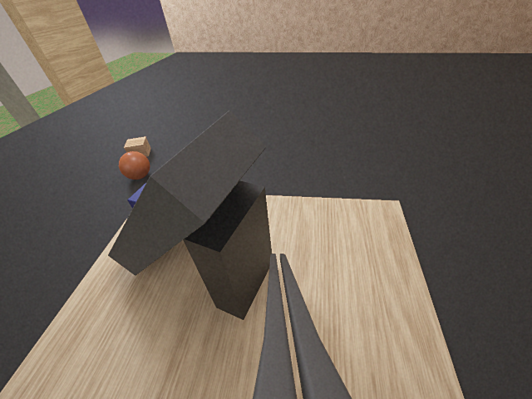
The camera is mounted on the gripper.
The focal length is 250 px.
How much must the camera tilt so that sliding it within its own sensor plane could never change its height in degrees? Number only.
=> 47
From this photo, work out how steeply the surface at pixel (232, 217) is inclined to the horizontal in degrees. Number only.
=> 0
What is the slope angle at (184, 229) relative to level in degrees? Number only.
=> 90
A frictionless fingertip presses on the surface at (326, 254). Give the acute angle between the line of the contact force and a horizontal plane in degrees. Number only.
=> 90
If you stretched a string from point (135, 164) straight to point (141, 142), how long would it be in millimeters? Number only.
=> 86
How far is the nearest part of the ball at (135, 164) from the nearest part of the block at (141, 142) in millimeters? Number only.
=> 39
